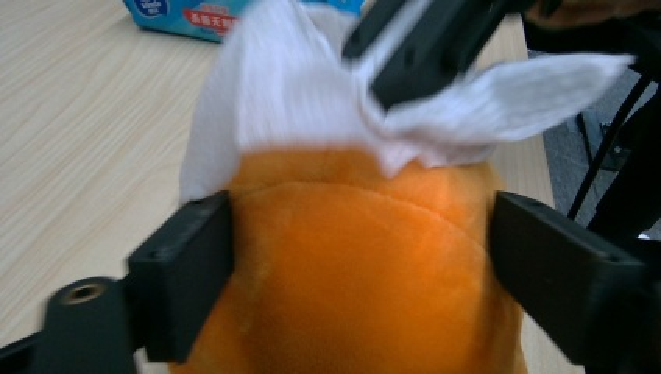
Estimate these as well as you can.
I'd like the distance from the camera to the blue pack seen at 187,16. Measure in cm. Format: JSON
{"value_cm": 29.2}
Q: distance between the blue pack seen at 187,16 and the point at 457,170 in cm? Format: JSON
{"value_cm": 29.2}
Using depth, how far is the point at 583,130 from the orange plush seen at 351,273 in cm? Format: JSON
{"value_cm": 142.0}
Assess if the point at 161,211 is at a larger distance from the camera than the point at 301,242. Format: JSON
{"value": true}
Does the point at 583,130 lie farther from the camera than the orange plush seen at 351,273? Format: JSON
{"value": true}
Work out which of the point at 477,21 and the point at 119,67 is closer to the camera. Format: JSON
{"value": "point at 477,21"}
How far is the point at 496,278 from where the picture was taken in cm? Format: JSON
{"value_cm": 8.7}
